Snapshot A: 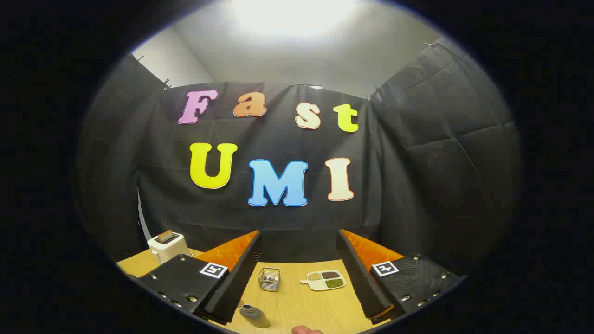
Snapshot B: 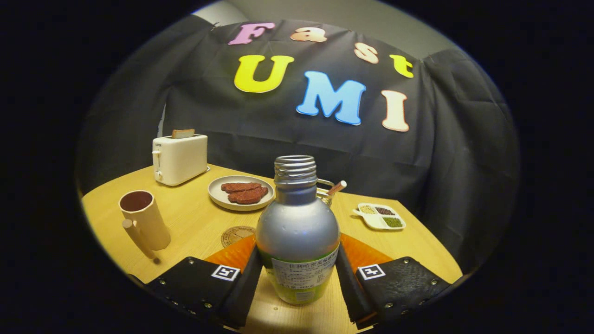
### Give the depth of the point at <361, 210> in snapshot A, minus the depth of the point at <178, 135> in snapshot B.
0.454 m

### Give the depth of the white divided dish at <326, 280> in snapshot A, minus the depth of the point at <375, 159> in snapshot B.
-0.213 m

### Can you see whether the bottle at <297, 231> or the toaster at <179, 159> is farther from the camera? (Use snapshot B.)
the toaster

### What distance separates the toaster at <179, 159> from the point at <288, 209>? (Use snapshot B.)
approximately 0.487 m

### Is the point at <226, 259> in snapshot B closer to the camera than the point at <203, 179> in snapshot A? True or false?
true

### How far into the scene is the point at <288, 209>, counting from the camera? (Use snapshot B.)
approximately 0.094 m

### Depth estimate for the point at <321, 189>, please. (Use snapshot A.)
approximately 0.842 m

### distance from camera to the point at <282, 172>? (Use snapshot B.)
approximately 0.091 m

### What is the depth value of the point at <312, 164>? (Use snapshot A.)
approximately 0.863 m

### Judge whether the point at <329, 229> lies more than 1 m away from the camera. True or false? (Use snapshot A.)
false

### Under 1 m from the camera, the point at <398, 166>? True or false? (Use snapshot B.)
true

